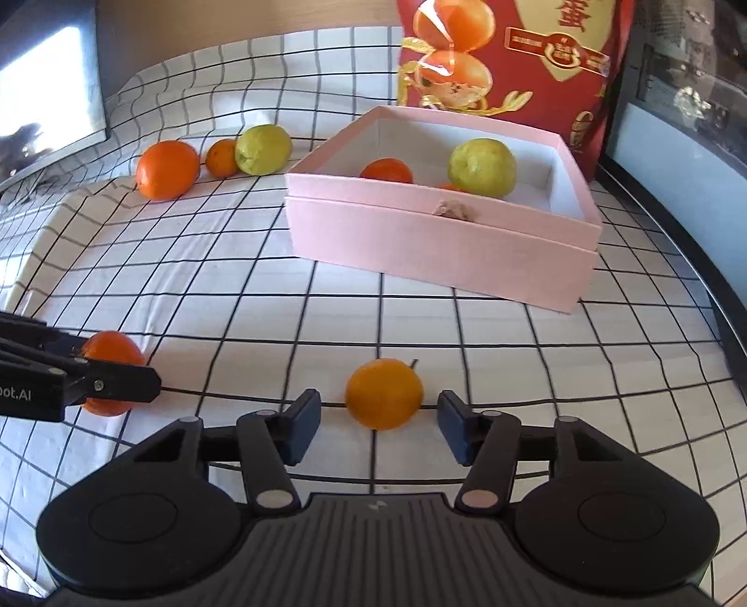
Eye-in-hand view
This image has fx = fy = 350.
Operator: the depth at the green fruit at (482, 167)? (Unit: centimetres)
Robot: 27.2cm
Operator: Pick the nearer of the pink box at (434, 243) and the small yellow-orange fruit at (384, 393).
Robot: the small yellow-orange fruit
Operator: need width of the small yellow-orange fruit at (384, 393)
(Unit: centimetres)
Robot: 3.5cm
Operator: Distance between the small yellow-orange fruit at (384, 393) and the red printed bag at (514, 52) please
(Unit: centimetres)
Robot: 35.3cm
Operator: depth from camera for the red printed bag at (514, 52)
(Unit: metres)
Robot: 0.263m
